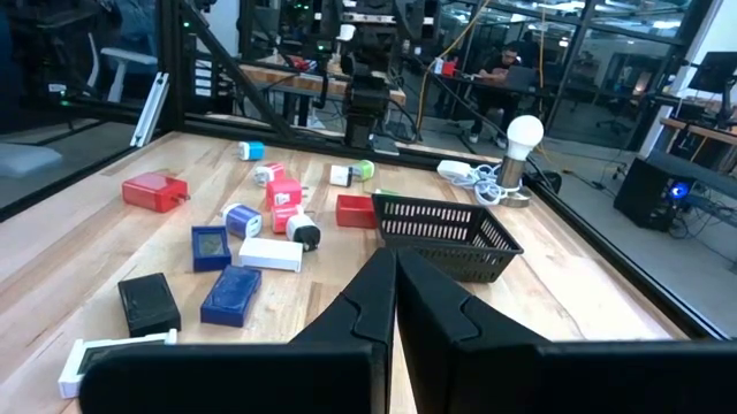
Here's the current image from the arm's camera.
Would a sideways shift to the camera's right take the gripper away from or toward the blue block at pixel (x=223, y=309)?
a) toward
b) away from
b
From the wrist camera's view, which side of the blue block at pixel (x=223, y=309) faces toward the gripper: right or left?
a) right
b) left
a
